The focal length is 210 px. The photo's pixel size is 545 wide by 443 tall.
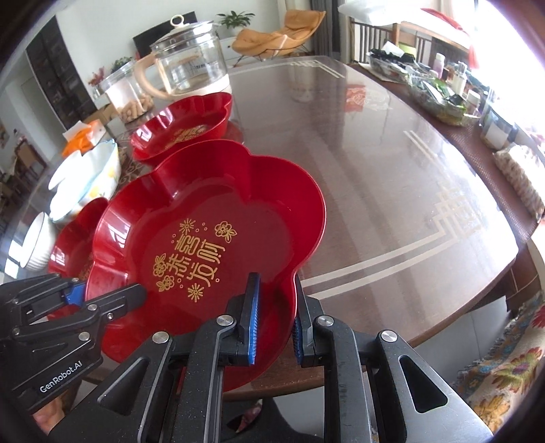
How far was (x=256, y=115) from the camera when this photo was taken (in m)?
0.314

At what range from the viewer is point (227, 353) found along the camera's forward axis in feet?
0.214

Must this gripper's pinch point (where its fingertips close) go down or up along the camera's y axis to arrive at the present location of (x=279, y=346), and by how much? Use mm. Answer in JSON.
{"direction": "down", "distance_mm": 20}

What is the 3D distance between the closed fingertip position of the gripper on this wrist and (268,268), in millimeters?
11

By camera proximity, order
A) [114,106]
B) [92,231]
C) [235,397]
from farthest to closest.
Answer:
[114,106]
[92,231]
[235,397]

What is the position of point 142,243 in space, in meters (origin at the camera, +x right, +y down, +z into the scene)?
(-0.111, 0.016, 0.160)

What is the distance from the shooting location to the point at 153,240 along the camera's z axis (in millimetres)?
162

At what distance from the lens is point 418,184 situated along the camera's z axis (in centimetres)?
19.9

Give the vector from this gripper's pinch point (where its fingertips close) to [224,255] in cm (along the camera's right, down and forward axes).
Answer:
(-3.3, -1.5, 1.8)

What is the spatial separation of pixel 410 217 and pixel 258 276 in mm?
170

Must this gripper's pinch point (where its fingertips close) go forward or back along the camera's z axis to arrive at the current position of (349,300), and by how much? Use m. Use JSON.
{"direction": "forward", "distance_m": 0.023}

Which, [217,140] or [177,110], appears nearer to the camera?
[217,140]

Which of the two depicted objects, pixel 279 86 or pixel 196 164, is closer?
pixel 196 164

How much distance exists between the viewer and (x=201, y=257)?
0.490 ft

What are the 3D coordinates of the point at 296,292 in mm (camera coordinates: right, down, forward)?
(12, 31, 93)

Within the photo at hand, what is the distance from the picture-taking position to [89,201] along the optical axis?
0.213m

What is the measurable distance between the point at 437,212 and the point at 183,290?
25.8 cm

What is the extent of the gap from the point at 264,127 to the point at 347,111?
141 millimetres

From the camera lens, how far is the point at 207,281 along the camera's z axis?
0.139 meters

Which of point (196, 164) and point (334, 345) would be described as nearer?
point (334, 345)

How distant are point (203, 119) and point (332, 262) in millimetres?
312

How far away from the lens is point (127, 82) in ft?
1.140

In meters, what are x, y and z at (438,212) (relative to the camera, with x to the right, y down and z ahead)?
(0.187, -0.015, 0.177)

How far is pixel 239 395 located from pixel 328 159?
10.11 inches

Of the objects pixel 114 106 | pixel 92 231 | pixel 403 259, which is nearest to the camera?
pixel 403 259

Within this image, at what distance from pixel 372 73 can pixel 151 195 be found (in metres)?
0.808

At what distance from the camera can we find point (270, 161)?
0.145 meters
